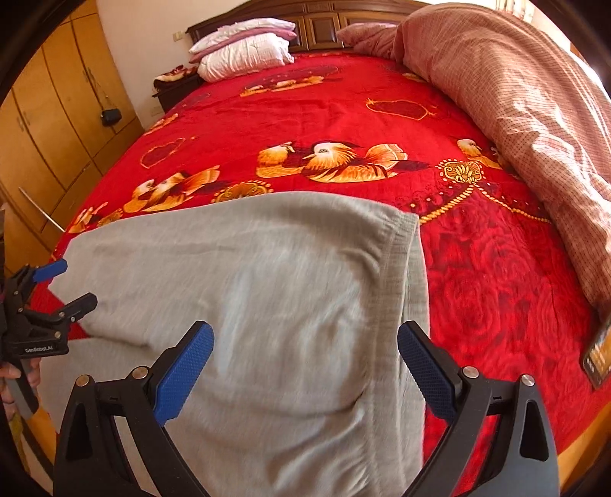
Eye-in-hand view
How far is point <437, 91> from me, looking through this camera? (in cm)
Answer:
47.4 cm
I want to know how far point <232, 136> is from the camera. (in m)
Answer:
0.406 m
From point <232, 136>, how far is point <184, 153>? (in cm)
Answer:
11.0 cm
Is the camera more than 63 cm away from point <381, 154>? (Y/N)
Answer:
N
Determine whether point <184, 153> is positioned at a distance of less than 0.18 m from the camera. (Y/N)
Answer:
N
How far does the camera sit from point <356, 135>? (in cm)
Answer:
32.6 cm
